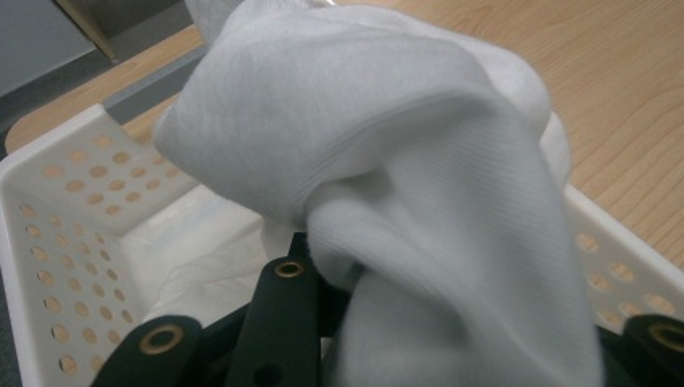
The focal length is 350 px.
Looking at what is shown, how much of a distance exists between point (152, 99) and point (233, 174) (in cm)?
14.7

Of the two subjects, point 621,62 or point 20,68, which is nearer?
point 621,62

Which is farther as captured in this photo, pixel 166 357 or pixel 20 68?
pixel 20 68

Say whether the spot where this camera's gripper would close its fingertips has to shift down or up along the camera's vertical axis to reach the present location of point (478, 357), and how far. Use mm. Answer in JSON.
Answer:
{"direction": "down", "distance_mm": 22}

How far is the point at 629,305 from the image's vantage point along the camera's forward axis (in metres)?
0.14

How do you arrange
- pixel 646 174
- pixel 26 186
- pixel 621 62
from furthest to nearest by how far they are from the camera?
pixel 621 62 → pixel 646 174 → pixel 26 186

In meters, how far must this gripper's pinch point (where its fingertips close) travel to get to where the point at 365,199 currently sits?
0.04

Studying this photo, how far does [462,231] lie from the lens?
66 millimetres

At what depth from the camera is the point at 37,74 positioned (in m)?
1.17

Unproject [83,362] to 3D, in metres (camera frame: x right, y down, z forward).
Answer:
(-0.111, 0.073, 0.148)

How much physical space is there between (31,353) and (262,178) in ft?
0.42

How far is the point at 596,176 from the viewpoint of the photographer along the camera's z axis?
224mm

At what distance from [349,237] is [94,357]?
15.5 cm

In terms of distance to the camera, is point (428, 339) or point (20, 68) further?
point (20, 68)

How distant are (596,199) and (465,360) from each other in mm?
209

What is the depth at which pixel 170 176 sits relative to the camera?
23.7 centimetres

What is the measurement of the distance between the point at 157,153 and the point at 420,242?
0.20m

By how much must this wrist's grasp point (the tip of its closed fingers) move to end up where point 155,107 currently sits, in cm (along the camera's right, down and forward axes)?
(-12.1, -5.7, 9.4)

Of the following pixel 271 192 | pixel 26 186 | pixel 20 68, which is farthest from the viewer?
pixel 20 68

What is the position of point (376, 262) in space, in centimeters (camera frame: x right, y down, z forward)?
(0.7, 1.4, 6.9)

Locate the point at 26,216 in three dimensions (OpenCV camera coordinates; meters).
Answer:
(-0.159, 0.012, 0.175)

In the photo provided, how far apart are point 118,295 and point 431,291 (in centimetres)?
20.4

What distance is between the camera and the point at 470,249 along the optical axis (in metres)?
0.07

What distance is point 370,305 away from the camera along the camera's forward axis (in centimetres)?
7.2

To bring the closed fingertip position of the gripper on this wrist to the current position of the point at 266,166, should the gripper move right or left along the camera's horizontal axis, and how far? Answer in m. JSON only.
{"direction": "left", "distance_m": 0.028}

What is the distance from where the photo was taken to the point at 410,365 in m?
0.07

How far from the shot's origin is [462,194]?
0.212ft
